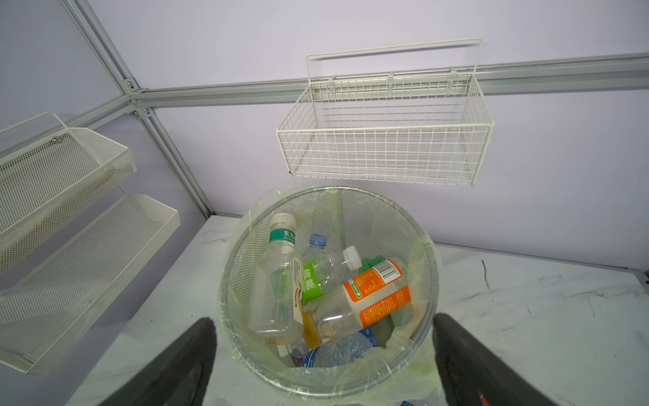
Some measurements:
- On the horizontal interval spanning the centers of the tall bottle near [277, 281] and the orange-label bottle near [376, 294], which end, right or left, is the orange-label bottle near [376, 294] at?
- Right
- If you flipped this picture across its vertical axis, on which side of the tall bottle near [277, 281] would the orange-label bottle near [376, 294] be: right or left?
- Left
